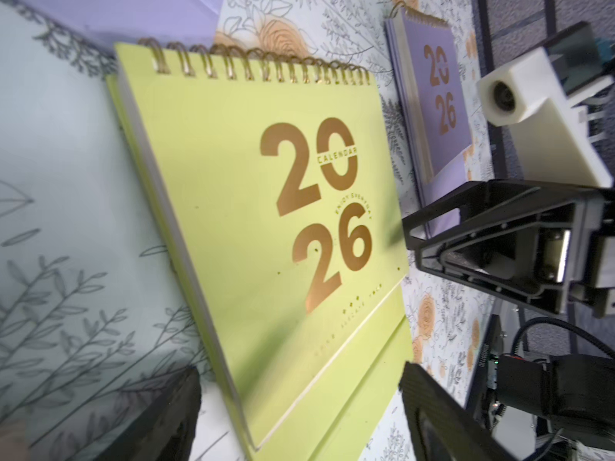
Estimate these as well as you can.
Query: Which object, the point at (316, 290) or the point at (219, 194), has more distance to the camera? Reply in plain English.
Result: The point at (316, 290).
Query: Tell me the distance between the point at (524, 36) and the point at (219, 194). Reply in plain English.
Result: Just about 631 millimetres.
Query: From this vantage point, how far off is the point at (481, 429)? Reply in plain English.
Result: 65 millimetres.
